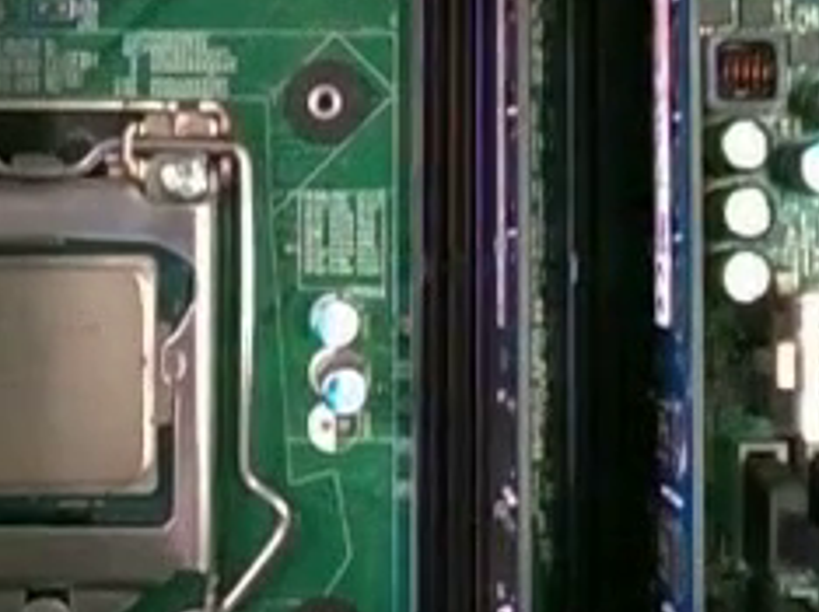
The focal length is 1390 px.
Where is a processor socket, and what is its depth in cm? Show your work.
Location: (36, 379)
Edge pixels: (43, 257), (43, 498)
Size in pixels = 498 - 257 = 241 px
Physical size ≈ 3.3 cm
Distance from the camera = focal length × physical size / size in pixels = 1390 × 3.3 / 241 = 19.0 cm
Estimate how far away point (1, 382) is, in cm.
18.9
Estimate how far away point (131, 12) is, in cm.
19.8
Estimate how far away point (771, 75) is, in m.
0.19
